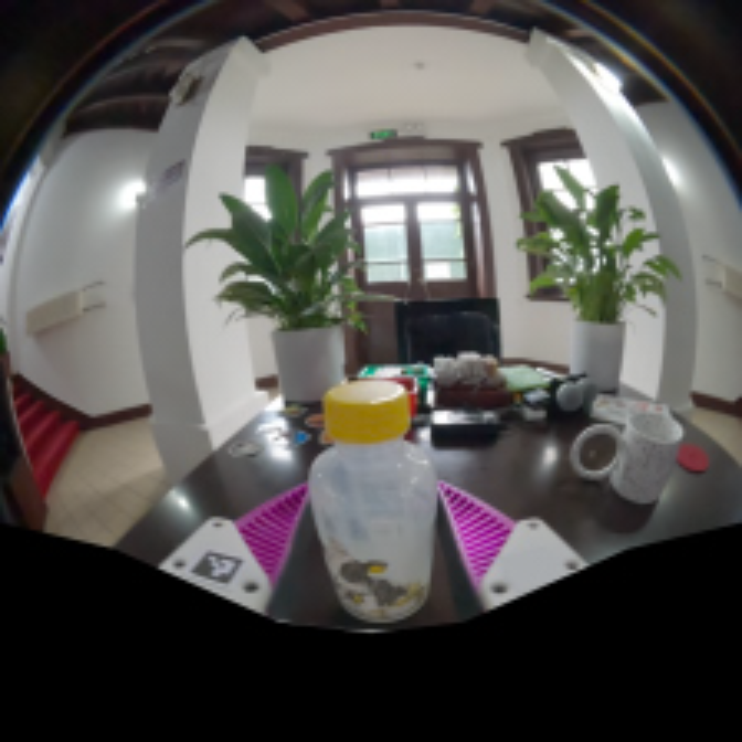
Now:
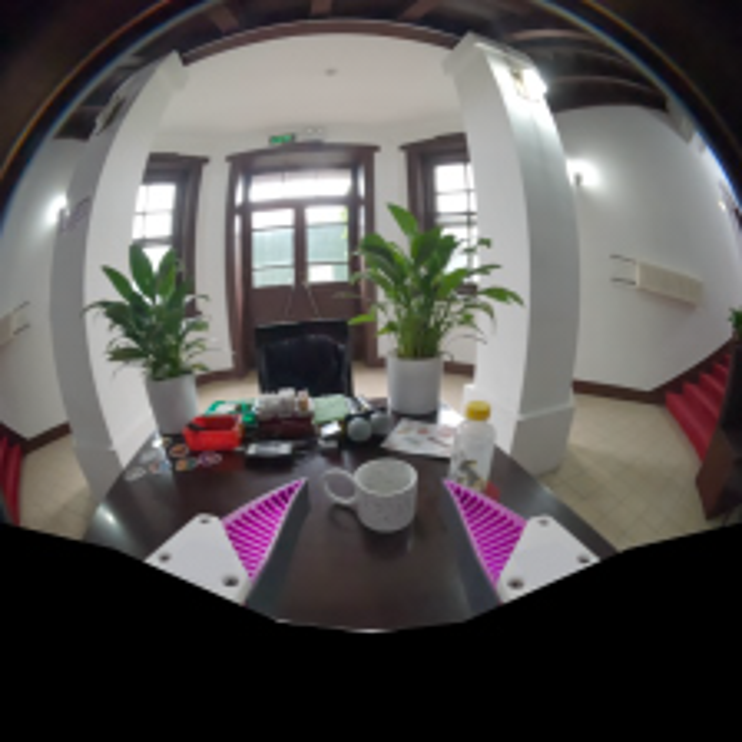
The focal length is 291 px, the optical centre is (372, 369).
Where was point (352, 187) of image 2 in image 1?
[461, 183]
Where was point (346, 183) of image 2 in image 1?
[453, 180]
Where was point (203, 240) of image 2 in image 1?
hidden
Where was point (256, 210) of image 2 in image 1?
[365, 206]
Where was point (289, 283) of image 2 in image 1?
[405, 279]
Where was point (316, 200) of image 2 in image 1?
[425, 196]
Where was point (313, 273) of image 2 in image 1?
[428, 270]
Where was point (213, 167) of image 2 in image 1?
[313, 161]
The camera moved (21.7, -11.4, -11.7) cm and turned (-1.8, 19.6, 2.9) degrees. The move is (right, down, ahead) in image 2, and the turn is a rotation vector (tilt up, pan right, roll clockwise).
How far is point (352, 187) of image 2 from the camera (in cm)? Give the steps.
Same point in image 1: (461, 183)
Lens distortion: too large to triangulate
Estimated depth ≈ 333.0 cm
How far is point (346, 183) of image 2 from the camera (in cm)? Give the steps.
Same point in image 1: (453, 180)
Lens distortion: too large to triangulate
Estimated depth ≈ 333.4 cm
